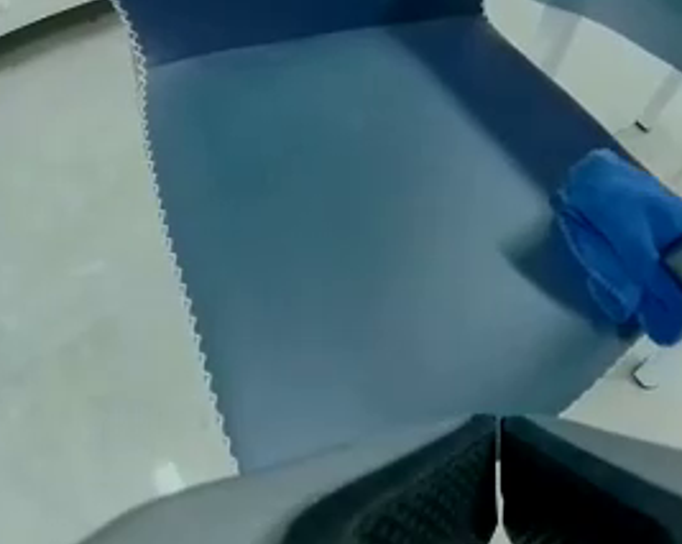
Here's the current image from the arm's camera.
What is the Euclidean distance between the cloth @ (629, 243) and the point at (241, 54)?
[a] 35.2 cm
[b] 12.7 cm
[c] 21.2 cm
[a]
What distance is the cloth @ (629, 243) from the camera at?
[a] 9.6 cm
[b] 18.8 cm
[b]
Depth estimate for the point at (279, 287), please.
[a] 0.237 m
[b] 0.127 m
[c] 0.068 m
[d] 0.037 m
[a]
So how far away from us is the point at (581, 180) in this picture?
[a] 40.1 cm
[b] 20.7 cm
[b]
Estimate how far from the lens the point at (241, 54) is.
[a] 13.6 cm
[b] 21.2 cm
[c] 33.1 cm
[c]
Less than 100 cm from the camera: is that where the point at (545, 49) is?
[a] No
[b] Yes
[b]
